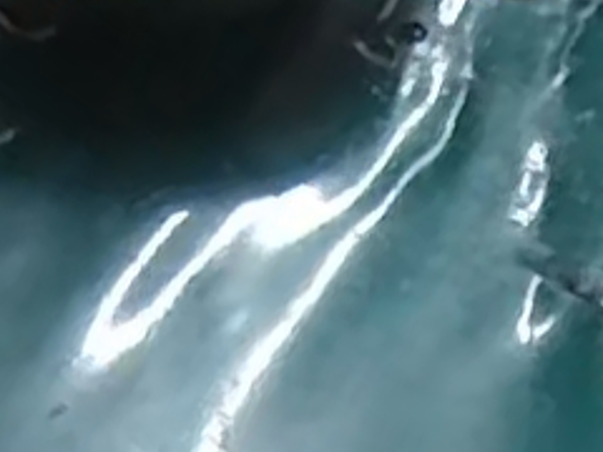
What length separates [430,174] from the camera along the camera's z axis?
12.35 inches

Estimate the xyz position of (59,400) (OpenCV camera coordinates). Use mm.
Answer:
(-44, 32, 270)

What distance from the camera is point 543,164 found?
31.5 cm

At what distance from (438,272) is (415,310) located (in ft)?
0.035

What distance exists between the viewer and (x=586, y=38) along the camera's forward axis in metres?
0.349

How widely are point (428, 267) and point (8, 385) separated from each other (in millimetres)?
84

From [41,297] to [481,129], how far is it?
0.105 m

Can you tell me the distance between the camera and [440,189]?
310 millimetres

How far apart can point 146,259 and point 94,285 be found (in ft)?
0.039

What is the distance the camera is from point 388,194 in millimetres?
309

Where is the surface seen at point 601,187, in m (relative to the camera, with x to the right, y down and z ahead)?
(0.065, -0.008, 0.310)

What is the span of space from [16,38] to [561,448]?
0.562ft

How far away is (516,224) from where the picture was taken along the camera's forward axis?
302 millimetres

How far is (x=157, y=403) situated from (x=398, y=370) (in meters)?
0.045

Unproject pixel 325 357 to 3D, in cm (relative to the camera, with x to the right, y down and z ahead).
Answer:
(0.5, 2.5, 27.7)

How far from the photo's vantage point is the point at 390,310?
286mm

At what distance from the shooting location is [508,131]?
326mm

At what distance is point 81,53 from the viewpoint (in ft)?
1.161
